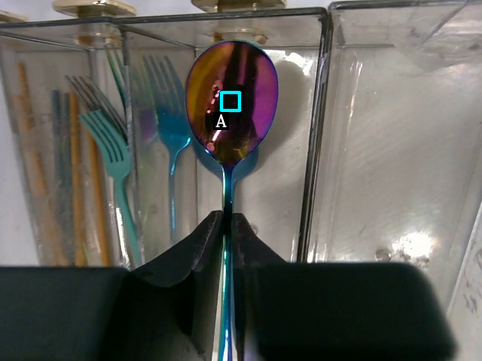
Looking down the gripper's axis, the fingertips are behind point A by 2.4 cm.
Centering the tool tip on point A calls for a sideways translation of 0.2 cm right.
